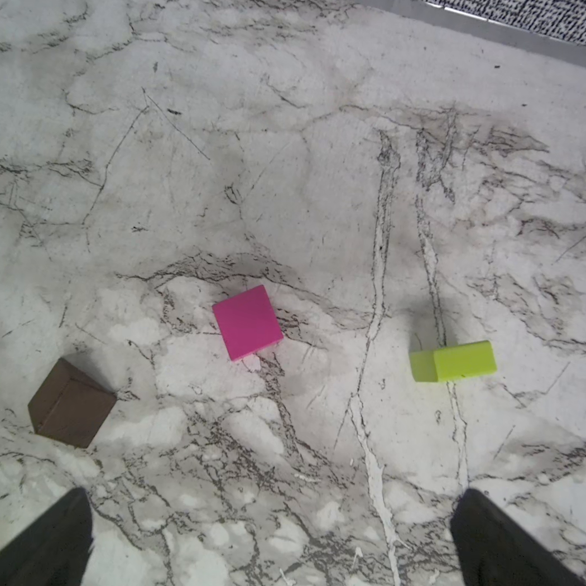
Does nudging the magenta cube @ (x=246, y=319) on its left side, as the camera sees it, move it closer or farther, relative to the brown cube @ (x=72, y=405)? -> farther
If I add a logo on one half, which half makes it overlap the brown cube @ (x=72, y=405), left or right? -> left
